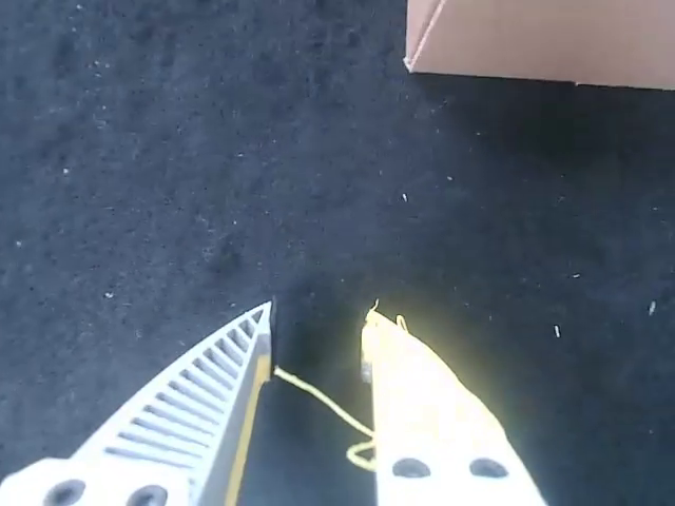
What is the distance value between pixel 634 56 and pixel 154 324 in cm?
14.6

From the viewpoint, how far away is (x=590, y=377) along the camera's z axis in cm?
13.6

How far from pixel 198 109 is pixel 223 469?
0.099 metres

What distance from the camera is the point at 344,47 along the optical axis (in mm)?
143

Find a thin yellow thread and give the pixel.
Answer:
(317,395)

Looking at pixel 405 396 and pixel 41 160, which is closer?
pixel 405 396

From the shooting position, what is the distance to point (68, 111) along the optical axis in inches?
5.49

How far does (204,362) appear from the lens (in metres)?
0.101

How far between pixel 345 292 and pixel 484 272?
0.133 feet

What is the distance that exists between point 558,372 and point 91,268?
13.5 cm

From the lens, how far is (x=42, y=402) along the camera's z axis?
13.3 centimetres

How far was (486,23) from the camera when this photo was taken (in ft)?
0.361

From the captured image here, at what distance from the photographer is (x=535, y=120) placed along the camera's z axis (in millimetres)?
142

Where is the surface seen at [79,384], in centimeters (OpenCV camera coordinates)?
(-6.8, 3.8, 13.3)

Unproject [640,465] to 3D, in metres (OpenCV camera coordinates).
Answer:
(0.089, 0.061, 0.134)

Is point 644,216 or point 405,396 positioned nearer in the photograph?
point 405,396

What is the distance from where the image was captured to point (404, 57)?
14.3 centimetres
